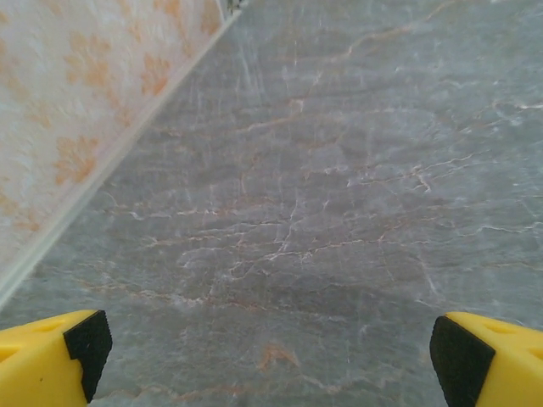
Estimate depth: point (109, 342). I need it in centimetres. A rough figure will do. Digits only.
10

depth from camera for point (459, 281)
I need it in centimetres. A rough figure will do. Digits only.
17

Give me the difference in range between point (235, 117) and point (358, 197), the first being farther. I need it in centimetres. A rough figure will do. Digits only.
7

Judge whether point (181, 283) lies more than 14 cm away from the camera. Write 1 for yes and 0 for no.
1

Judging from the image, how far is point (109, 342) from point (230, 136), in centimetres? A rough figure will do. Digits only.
20

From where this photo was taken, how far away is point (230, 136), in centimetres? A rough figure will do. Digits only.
27

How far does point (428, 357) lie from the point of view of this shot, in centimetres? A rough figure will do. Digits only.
15

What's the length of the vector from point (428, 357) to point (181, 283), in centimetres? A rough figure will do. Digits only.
13

